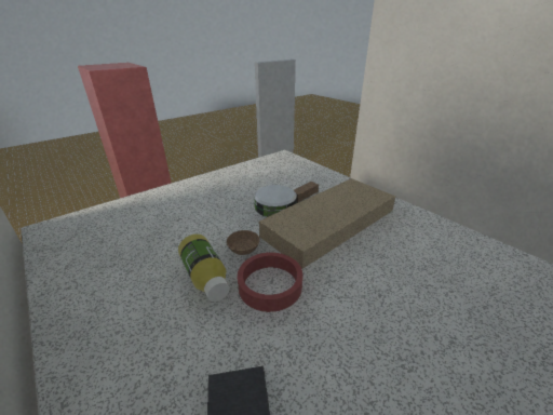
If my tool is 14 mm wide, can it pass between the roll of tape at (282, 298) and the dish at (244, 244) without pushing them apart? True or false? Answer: true
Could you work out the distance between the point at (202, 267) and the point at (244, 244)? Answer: 119 mm
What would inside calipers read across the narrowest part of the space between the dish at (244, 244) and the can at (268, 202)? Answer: 67 mm
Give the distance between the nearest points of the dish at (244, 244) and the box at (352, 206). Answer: 10 mm
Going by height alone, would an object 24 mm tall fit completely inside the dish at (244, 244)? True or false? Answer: false
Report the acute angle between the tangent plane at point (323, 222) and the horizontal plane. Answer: 0°
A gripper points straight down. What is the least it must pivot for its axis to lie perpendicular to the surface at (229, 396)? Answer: 0°
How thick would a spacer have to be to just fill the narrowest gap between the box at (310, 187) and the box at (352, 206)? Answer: 41 mm
